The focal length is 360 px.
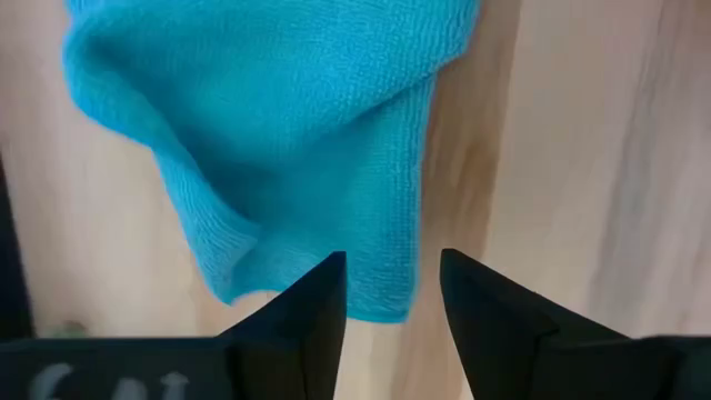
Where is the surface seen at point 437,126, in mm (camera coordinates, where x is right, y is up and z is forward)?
(31, 30, 141)

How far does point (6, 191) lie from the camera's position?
0.174 metres

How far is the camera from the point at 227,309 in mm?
175

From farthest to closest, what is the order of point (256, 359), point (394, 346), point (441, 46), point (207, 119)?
point (394, 346) > point (207, 119) > point (441, 46) > point (256, 359)

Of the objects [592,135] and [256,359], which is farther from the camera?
[592,135]

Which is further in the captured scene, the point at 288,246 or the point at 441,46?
the point at 288,246

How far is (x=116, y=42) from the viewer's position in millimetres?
132

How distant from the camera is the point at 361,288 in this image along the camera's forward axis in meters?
0.150

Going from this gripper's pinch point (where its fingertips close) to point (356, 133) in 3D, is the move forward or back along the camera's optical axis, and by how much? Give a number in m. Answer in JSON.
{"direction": "forward", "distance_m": 0.028}

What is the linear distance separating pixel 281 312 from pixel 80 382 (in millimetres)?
34

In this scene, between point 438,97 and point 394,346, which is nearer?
point 438,97

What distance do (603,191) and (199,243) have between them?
6.39 inches

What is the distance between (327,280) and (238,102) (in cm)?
8.9

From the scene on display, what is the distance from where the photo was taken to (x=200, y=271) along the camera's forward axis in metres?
0.171

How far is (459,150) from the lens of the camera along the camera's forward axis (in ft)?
0.466

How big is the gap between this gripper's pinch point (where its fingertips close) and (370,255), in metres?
0.037

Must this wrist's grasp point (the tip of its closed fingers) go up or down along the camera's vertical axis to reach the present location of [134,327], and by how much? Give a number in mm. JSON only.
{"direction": "down", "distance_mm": 45}

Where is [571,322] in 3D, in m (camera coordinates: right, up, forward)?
(0.037, -0.021, 0.062)

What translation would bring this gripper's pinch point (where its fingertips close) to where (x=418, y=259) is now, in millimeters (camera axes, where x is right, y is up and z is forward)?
(15, -4, 40)

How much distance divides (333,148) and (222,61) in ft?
0.174

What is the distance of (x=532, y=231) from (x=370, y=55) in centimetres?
9.4

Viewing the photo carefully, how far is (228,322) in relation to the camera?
0.578 feet

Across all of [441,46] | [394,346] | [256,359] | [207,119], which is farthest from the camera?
[394,346]

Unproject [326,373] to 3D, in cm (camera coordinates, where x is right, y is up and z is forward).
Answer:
(-0.7, -3.5, 7.5)

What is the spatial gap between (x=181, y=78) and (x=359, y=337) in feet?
0.441

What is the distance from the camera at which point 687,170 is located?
0.436ft

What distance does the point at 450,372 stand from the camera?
0.167 m
